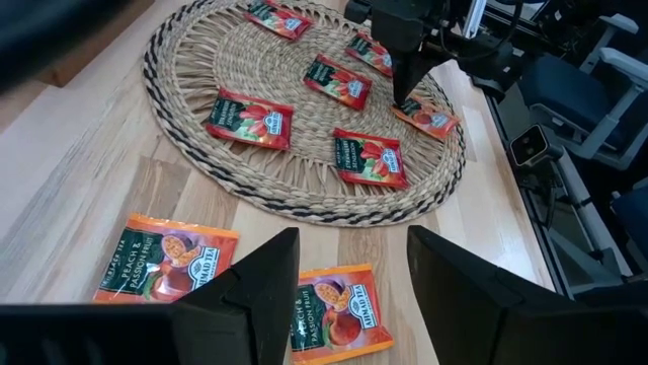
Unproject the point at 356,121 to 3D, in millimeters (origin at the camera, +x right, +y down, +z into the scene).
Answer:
(35, -74, 373)

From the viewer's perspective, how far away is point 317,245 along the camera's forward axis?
10.71 inches

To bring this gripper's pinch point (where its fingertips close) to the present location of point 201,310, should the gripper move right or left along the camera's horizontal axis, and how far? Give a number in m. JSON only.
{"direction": "left", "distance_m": 0.026}

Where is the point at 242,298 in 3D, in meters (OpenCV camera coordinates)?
(-0.015, 0.021, 0.061)

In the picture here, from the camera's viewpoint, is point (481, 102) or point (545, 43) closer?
point (481, 102)

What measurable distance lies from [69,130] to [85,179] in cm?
5.1

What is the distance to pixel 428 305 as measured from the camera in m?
0.090

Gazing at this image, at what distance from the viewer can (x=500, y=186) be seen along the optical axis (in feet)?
1.315

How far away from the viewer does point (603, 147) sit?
1.440 metres

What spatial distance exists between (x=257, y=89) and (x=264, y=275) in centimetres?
30.8

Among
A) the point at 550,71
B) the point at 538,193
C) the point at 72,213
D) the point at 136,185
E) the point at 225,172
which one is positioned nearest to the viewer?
the point at 72,213

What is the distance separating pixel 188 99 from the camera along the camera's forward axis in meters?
0.307

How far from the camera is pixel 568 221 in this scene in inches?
72.94

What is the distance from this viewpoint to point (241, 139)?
29.2cm

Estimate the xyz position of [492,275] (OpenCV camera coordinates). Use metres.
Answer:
(0.036, 0.019, 0.071)

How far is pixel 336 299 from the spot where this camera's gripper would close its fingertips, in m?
0.153

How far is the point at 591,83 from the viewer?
5.184ft

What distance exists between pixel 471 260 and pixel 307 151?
9.94 inches

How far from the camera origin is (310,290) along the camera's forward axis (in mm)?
244

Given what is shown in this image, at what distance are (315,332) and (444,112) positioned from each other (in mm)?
332

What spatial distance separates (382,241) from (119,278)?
20.3cm

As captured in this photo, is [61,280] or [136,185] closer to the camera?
[61,280]

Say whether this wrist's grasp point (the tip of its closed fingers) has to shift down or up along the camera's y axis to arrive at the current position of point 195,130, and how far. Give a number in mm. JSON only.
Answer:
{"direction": "up", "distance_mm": 69}

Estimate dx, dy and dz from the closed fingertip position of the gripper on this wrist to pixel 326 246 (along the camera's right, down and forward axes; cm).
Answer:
(-1.0, 3.1, 16.5)

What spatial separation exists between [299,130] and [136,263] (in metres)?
0.188

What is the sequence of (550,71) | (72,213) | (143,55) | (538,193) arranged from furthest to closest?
(550,71) > (538,193) > (143,55) > (72,213)

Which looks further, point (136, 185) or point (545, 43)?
point (545, 43)
